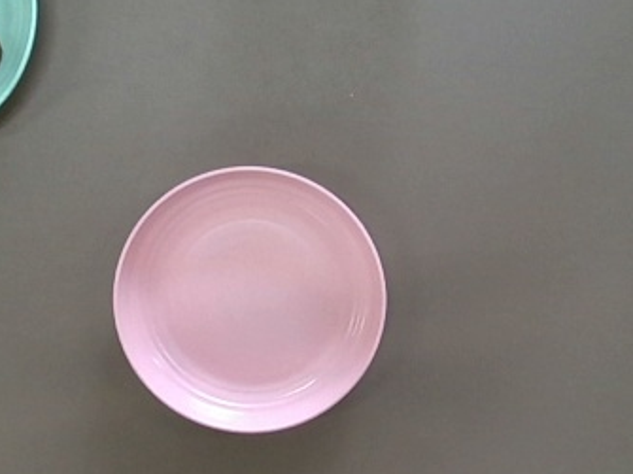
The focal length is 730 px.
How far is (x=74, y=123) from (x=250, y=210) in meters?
0.143

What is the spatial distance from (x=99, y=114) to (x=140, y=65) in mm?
47

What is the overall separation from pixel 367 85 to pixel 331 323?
179 millimetres

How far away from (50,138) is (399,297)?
0.937 feet

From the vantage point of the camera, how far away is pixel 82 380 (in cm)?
55.5

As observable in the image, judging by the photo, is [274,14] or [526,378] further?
[526,378]

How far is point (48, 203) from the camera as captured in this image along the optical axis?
1.768ft

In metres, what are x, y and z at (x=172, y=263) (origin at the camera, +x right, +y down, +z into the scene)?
(-0.108, 0.020, 0.547)

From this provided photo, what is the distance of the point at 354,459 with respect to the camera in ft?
1.879

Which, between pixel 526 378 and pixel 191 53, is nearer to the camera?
pixel 191 53

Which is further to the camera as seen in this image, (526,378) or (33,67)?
(526,378)

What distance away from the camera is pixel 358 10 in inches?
21.01

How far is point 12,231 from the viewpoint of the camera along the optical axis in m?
0.540

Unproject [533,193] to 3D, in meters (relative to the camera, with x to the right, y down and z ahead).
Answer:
(0.162, -0.032, 0.555)

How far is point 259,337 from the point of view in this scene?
21.88 inches

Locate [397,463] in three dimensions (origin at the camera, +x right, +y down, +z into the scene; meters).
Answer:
(0.064, 0.179, 0.574)

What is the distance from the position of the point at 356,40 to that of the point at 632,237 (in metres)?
0.256

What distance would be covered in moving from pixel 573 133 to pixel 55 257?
397 millimetres

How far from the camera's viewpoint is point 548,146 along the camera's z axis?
1.808 ft

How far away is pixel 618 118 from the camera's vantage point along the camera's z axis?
1.808ft

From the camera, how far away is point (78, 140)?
535 mm
